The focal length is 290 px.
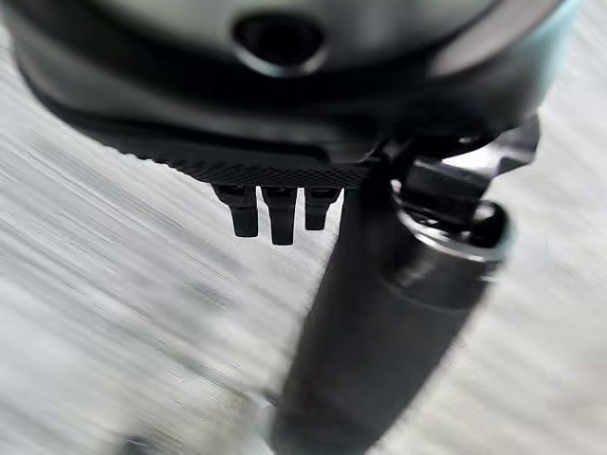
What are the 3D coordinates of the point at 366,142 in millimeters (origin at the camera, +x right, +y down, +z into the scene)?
(11, -22, 65)

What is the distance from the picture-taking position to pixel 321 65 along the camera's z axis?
0.049 metres

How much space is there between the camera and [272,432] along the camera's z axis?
13.8 centimetres

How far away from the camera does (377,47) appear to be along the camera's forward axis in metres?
0.047

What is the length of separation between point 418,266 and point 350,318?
29 mm

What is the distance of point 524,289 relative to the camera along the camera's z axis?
661 mm

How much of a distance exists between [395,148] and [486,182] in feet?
0.081

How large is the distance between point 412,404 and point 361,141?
102 mm

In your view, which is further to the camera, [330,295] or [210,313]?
[210,313]

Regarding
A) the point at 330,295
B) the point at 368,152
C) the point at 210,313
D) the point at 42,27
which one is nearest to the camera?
the point at 42,27

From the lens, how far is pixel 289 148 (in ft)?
0.211

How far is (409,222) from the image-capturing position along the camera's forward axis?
0.236 ft

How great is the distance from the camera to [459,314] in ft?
0.271

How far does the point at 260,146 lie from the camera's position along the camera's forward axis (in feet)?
0.208

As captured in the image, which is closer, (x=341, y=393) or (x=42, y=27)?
(x=42, y=27)

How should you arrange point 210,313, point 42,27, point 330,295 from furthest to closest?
point 210,313 → point 330,295 → point 42,27

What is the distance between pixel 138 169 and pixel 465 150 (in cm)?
63.2

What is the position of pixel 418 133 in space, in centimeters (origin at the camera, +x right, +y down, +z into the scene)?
(2.3, -2.3, 6.4)

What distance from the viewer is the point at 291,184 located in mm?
87

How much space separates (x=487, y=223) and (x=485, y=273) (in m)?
0.014

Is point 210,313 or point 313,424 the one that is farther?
point 210,313

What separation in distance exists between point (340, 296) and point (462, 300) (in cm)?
3.5

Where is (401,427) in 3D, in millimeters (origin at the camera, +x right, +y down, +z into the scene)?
(178, 396, 604)
